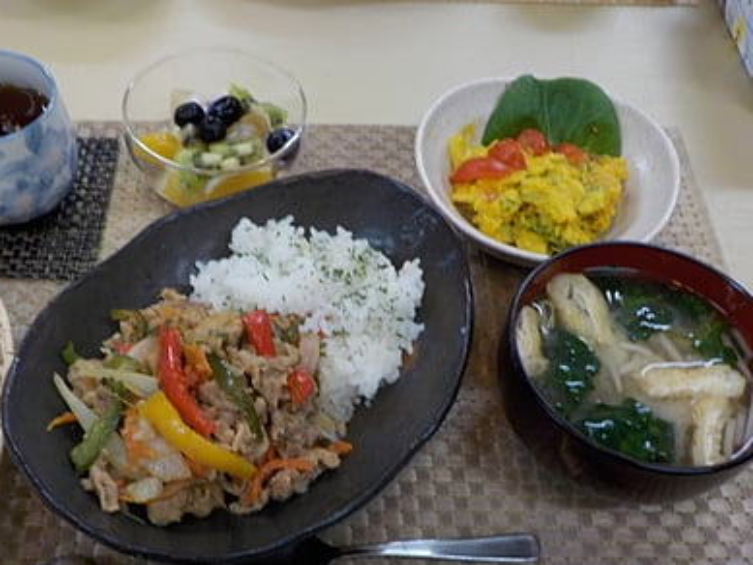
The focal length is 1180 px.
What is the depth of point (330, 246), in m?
0.544
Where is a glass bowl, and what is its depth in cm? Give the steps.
Location: (196, 138)
Edge pixels: (124, 136), (306, 111)
Size in the image = sqrt((306 - 124)^2 + (136 - 111)^2) = 184 px
Physical size: about 9.4 cm
Depth = focal length * physical size / size in the image = 1180 * 9.4 / 184 = 60.3 cm
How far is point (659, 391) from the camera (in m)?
0.487
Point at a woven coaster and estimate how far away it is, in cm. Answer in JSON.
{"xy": [31, 238], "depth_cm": 58.4}
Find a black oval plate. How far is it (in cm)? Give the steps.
Location: (173, 267)
Edge pixels: (14, 461), (467, 267)
Size in the image = sqrt((467 - 14)^2 + (461 - 267)^2) = 493 px
Physical size: about 21.0 cm
Depth = focal length * physical size / size in the image = 1180 * 21.0 / 493 = 50.3 cm
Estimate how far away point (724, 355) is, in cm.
49.8
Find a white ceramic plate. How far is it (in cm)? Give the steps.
Location: (635, 149)
Edge pixels: (415, 144), (678, 188)
Size in the image = sqrt((678 - 415)^2 + (188 - 144)^2) = 267 px
Physical size: about 13.3 cm
Depth = focal length * physical size / size in the image = 1180 * 13.3 / 267 = 58.8 cm
